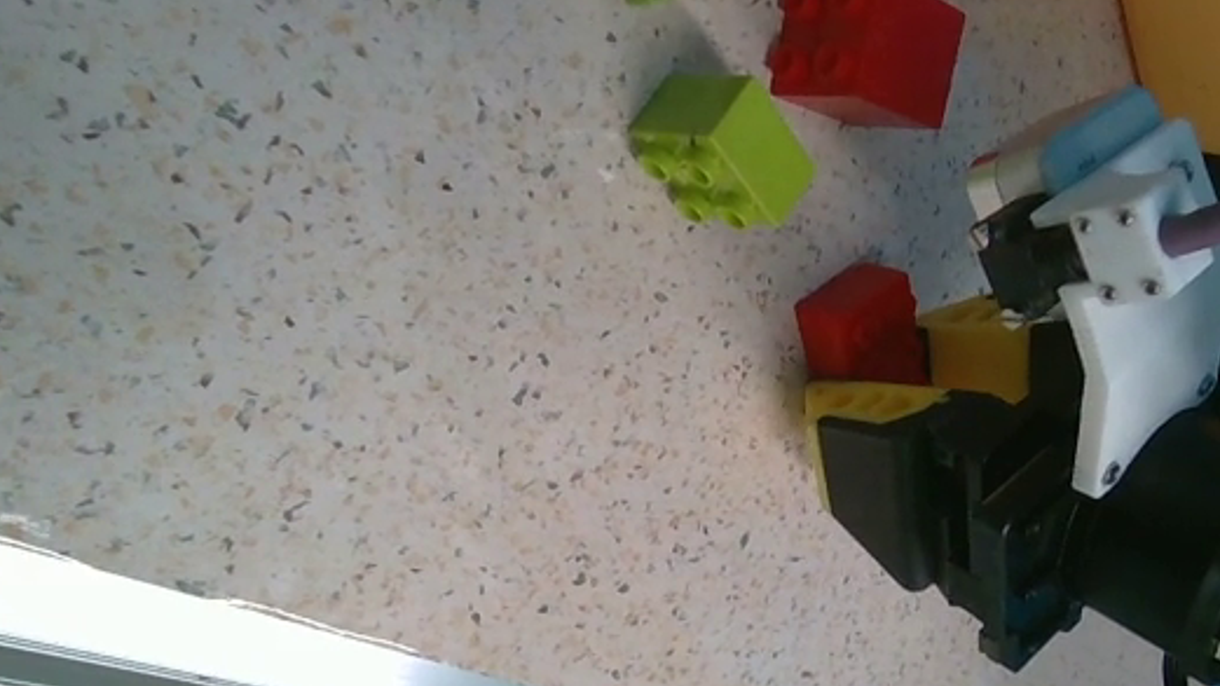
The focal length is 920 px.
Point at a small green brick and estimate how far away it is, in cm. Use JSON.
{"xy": [710, 134], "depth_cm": 20.2}
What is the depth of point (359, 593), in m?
0.209
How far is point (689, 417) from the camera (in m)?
0.263
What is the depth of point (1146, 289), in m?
0.179
